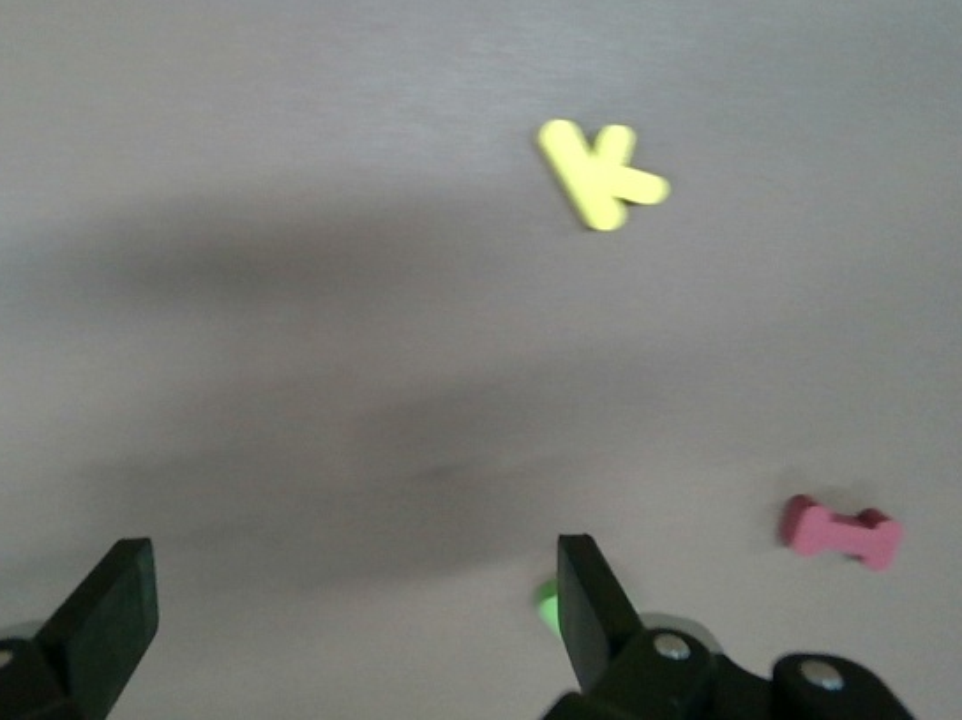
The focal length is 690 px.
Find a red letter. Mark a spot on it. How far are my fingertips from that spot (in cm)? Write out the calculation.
Where the fingertips would meet: at (357, 547), depth: about 16.4 cm
Red letter: at (841, 532), depth: about 20.7 cm
Ahead = object depth - fingertip depth = 20.7 - 16.4 = 4.3 cm
Right of the fingertips: about 14.5 cm
Down from the fingertips: about 1.1 cm
Total distance = sqrt(ahead^2 + right^2 + down^2) = sqrt(4.3^2 + 14.5^2 + 1.1^2) = 15.2 cm
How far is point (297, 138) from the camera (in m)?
0.186
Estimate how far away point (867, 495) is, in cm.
21.2
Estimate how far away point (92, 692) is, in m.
0.118
